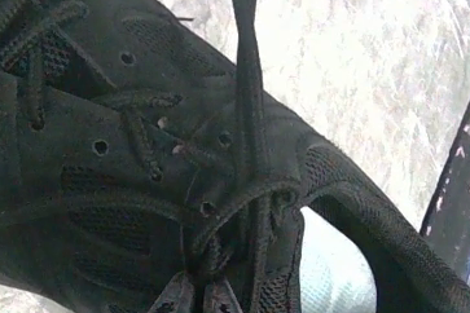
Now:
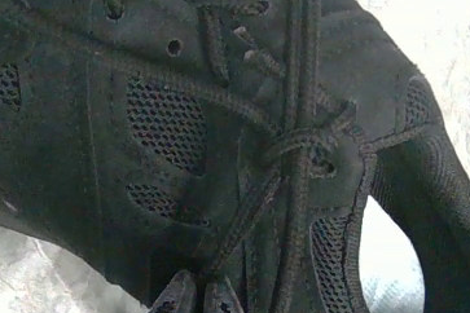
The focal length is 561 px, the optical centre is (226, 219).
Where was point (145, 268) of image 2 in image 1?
out of view
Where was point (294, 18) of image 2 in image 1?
[194, 97]
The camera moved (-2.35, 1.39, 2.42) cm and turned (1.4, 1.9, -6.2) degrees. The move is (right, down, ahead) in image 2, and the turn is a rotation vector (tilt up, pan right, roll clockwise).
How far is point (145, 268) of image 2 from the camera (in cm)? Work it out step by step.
In image 1: out of view, so can't triangulate
Depth ≈ 13.9 cm
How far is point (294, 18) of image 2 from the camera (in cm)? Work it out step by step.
In image 1: (194, 97)
Lens distortion: small
Corrected for the turn = (194, 97) rotated by (-1.4, -1.9, 6.2) degrees = (188, 107)
Parallax in x = 188 - 294 = -106 px
Pixels from centre = 188 - 226 = -38 px
Depth = (focal length × move right - pixels from centre × move ahead) / parallax = (561 × (-2.35) - (-38) × 2.42) / (-106) = (-1318.35 - (-91.96)) / (-106) = -1226.39 / (-106) = 11.6 cm
